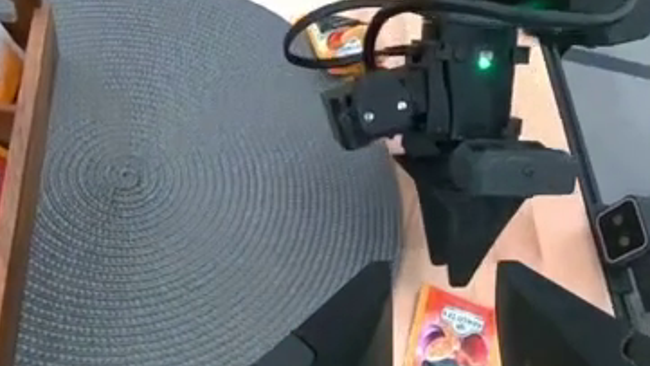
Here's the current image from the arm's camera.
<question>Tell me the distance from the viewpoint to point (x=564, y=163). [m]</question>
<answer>That's 0.27 m.</answer>
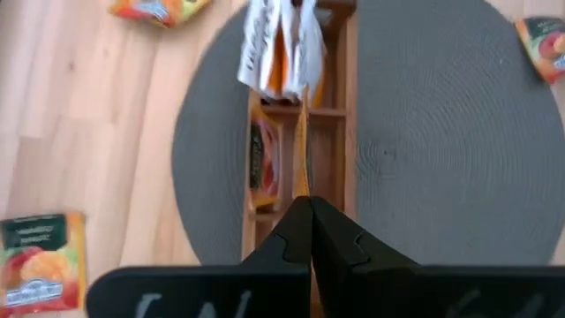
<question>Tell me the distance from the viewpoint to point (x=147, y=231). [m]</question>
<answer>That's 0.23 m.</answer>
